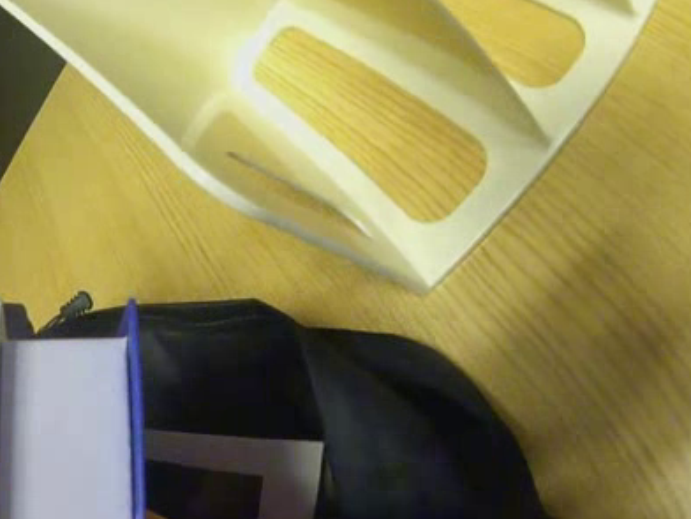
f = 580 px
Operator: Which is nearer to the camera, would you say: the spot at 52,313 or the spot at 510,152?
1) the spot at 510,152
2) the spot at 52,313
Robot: 1
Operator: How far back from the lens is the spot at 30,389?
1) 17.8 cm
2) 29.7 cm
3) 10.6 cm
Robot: 3
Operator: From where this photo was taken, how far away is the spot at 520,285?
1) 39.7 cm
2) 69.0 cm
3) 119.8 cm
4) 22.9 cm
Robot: 4
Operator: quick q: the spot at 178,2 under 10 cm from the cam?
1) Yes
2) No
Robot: 2
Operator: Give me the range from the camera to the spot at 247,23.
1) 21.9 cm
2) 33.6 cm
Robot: 2
